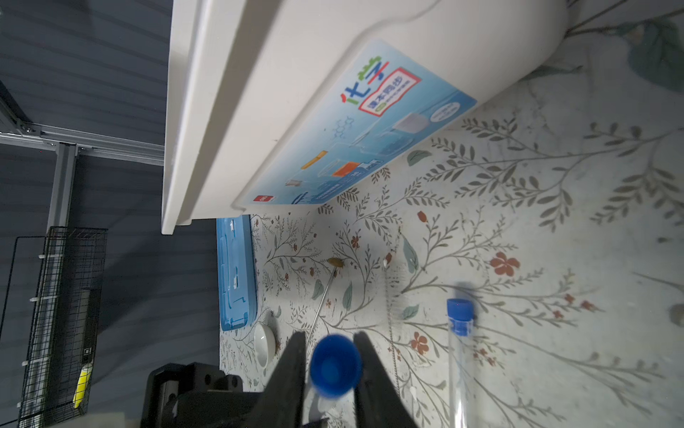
Prompt: From this vantage point, how far off is the spot at pixel (412, 250) in centimetres? Leave out the unit.
Response: 20.5

Prompt: Range to the spot at pixel (133, 157) in centimetres? Leave out the unit.
Response: 70.5

Prompt: Which one is deeper in the image, the spot at pixel (381, 217) or the spot at pixel (60, 37)?
Response: spot at pixel (60, 37)

Prompt: Which has more distance from the camera: the spot at pixel (109, 261) or the spot at pixel (312, 50)?
Response: spot at pixel (109, 261)

Prompt: So how far is the spot at pixel (312, 50) from the spot at pixel (381, 217) in centimetres? Leave out the unit.
Response: 16.8

Prompt: Not the pixel distance, the real one: how far is the spot at pixel (557, 259) from the spot at pixel (133, 157) in centimetres? Leave out the unit.
Response: 92.2

Prompt: how far apart the spot at pixel (412, 250) and the spot at pixel (60, 37)
(Unit: centimetres) Leave out the unit.
Response: 60.7

